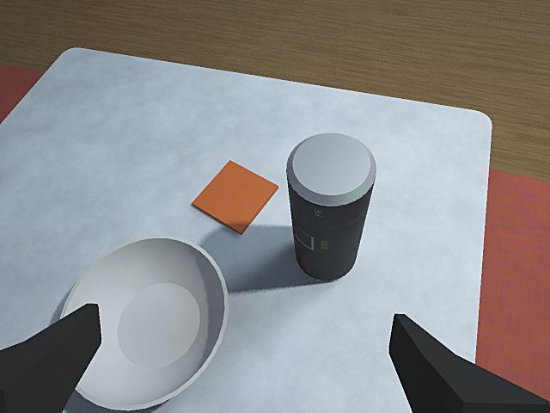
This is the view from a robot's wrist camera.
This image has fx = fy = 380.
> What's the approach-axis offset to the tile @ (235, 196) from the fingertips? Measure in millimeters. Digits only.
252
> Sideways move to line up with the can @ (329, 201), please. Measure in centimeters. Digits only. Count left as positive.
-4.1
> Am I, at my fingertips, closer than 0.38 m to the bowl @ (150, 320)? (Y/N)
Y
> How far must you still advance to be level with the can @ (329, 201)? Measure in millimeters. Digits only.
97
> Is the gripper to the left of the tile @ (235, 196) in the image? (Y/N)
N
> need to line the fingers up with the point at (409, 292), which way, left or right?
right
